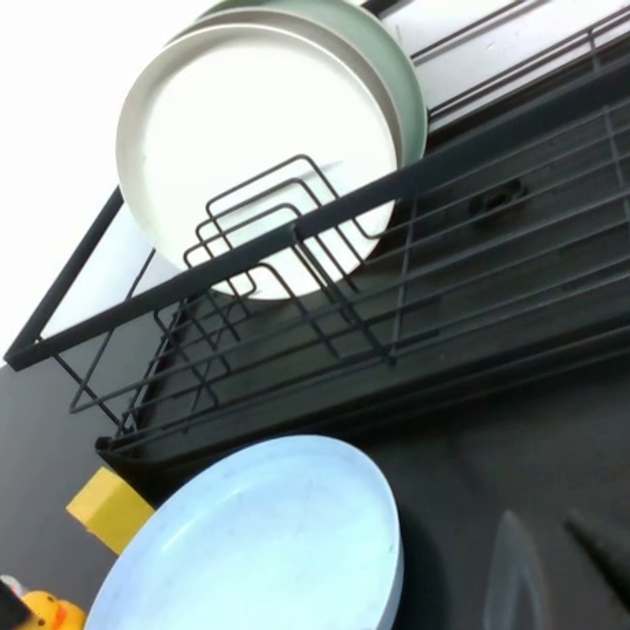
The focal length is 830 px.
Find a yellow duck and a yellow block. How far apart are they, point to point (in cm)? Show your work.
Yellow duck: pixel (45, 623), depth ≈ 47.0 cm
Yellow block: pixel (109, 505), depth ≈ 52.0 cm
Difference across the image ≈ 6.3 cm
Depth difference = 52.0 - 47.0 = 5.0 cm
Straight-line distance = √(difference across the image² + depth difference²) = √(6.3² + 5.0²) = 8.0 cm
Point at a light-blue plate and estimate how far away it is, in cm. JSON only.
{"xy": [253, 563], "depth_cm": 44.2}
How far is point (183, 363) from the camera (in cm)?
61.7
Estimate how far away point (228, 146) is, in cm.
54.9
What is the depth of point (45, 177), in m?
0.790
